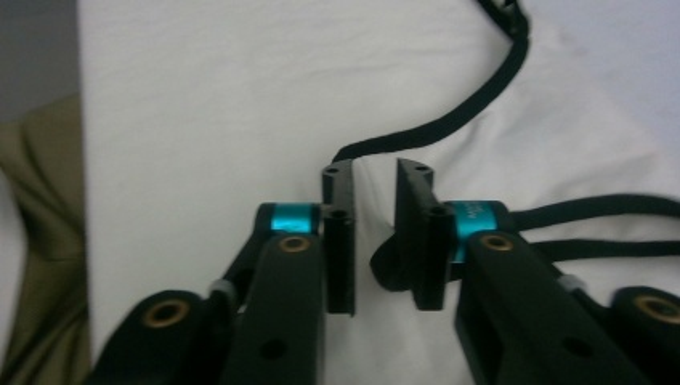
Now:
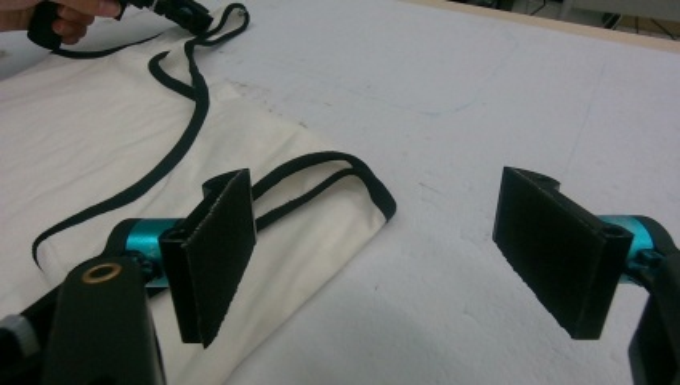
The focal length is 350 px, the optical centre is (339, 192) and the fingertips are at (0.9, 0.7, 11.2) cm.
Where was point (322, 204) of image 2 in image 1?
[647, 269]
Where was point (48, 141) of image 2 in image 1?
[332, 6]
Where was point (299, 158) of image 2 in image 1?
[658, 198]
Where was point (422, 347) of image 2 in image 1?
out of view
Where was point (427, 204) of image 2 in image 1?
out of view
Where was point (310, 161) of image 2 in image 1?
[660, 208]
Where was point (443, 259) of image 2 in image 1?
out of view
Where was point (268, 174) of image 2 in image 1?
[605, 195]
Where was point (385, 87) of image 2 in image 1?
out of view
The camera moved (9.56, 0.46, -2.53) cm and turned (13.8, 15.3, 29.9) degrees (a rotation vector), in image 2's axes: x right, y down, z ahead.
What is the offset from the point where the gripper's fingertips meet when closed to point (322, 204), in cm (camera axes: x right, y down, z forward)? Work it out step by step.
In image 1: (647, 269)
Lens distortion: small
With the camera's turn undone = (647, 269) rotated by (-13.8, -15.3, -29.9) degrees = (535, 214)
Parallax in x = 535 − 322 = 213 px
Pixels from centre = 535 − 339 = 196 px
Depth = (focal length × move right − pixels from centre × move ahead) / parallax = (350 × 9.56 − 196 × (-2.53)) / 213 = (3346 − (-495.88)) / 213 = 3841.88 / 213 = 18.0 cm
Right of the camera = (x − centre x) × depth / focal length = (322 − 339) × 18.0 / 350 = -0.9 cm
Down from the camera = (y − centre y) × depth / focal length = (204 − 192) × 18.0 / 350 = 0.6 cm
Offset = (right, down, depth) − fingertips = (-0.9, 0.6, 18.0) − (0.9, 0.7, 11.2) = (-1.8, -0.1, 6.8) cm
Is that point where the fingertips would close? no
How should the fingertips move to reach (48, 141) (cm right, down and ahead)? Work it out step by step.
In image 1: (332, 6)
Lens distortion: small
With the camera's turn undone = (332, 6) rotated by (-13.8, -15.3, -29.9) degrees = (173, 142)
Parallax in x = 173 − 48 = 125 px
Pixels from centre = 173 − 339 = -166 px
Depth = (focal length × move right − pixels from centre × move ahead) / parallax = (350 × 9.56 − (-166) × (-2.53)) / 125 = (3346 − 419.98) / 125 = 2926.02 / 125 = 23.4 cm
Right of the camera ≈ -19.7 cm
Down from the camera ≈ -3.4 cm
Offset = (right, down, depth) − fingertips = (-19.7, -3.4, 23.4) − (0.9, 0.7, 11.2) = (-20.6, -4.1, 12.2) cm
Is that point where the fingertips would close? no
